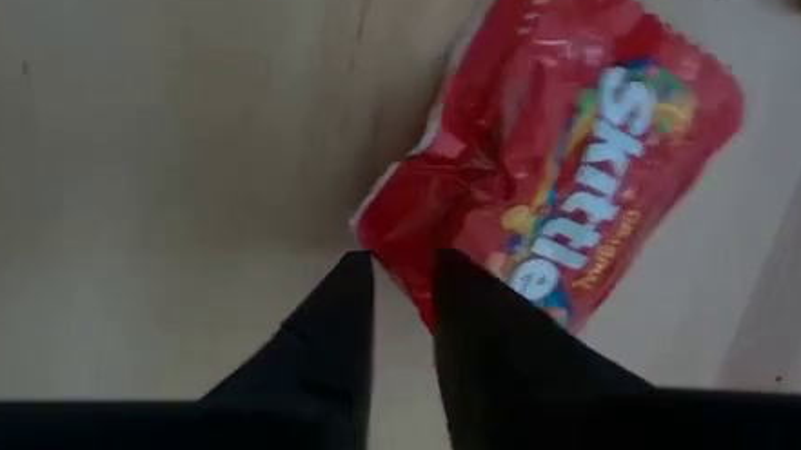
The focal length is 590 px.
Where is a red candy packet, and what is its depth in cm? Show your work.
Pixel: (585, 115)
Edge pixels: (418, 307), (647, 14)
Apparent size = sqrt((647 - 418)**2 + (307 - 14)**2) = 372 px
Physical size ~ 6.3 cm
Distance from the camera = focal length * physical size / apparent size = 590 * 6.3 / 372 = 10.0 cm
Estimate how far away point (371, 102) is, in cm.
11.1
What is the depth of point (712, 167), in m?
0.136
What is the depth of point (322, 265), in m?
0.119
